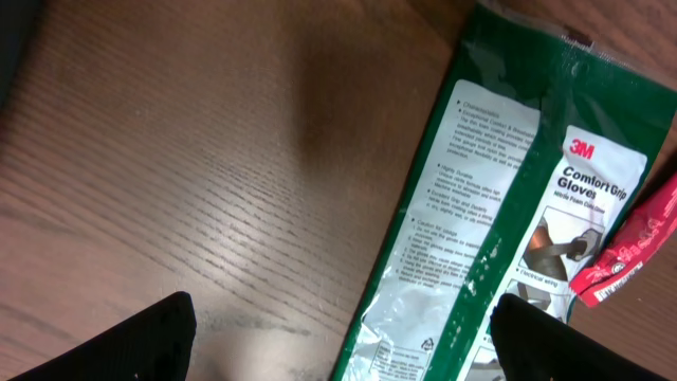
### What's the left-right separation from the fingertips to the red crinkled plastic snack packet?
right by 7.1 inches

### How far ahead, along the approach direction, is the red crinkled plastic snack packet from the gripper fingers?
3.9 inches

